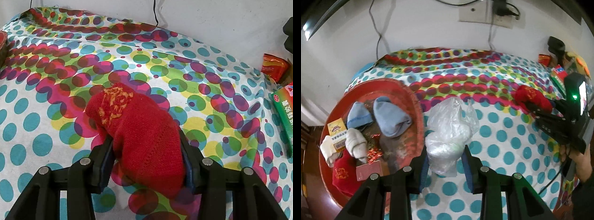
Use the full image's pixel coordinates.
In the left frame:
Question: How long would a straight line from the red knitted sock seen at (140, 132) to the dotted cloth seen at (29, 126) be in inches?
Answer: 5.1 inches

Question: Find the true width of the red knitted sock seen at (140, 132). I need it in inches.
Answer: 1.8 inches

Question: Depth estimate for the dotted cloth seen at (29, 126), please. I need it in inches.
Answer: 4.7 inches

